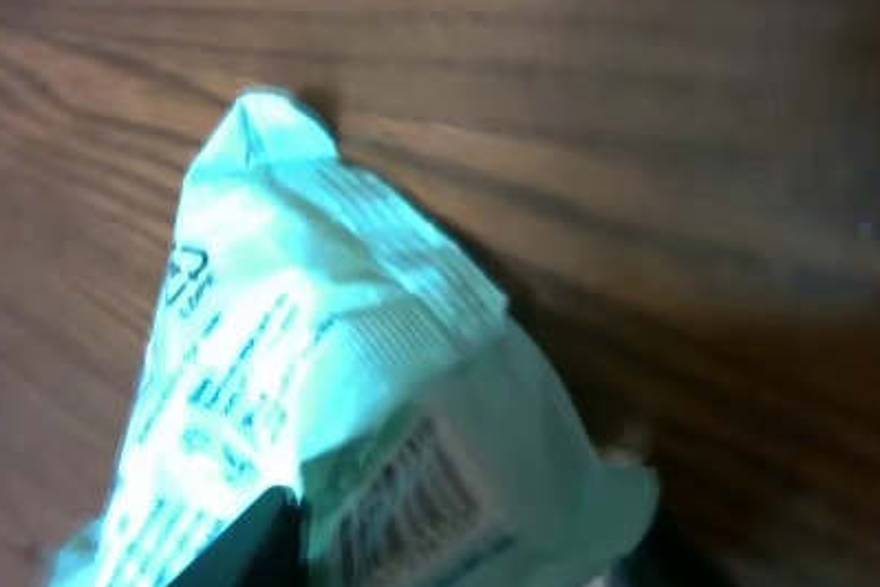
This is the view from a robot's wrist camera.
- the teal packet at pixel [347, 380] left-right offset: Left 0.6 inches
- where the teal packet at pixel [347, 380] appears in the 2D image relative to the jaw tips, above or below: Above
